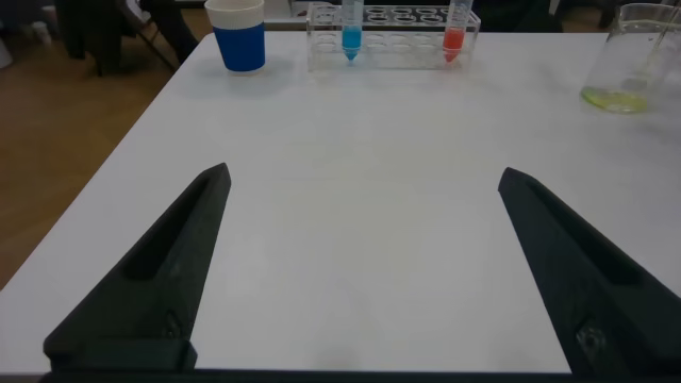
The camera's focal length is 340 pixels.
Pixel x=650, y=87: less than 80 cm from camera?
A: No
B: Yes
B
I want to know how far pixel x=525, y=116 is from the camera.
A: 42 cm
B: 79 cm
A
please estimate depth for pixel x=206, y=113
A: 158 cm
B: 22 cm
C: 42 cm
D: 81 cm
C
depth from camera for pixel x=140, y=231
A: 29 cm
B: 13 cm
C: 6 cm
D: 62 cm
A
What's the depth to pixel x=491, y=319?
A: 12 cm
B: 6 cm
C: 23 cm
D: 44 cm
C
